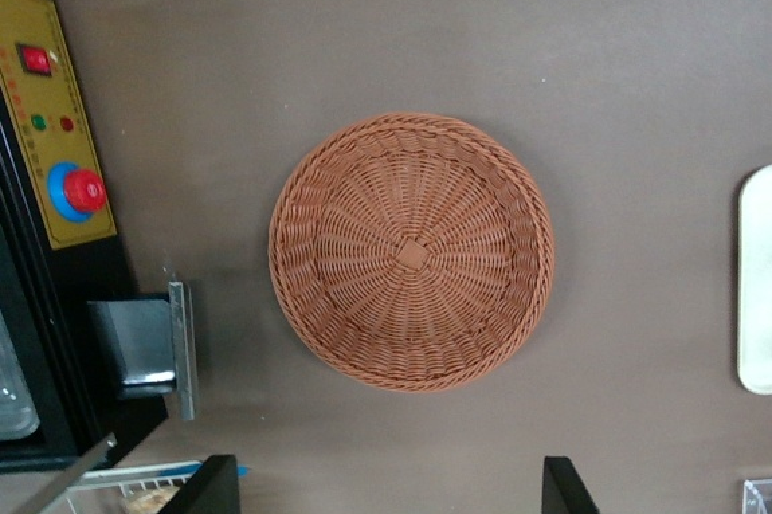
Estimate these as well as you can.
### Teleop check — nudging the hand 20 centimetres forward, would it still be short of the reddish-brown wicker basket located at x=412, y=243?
Yes

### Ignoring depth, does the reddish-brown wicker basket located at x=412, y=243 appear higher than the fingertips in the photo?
Yes

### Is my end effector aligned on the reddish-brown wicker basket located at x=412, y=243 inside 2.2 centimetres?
No

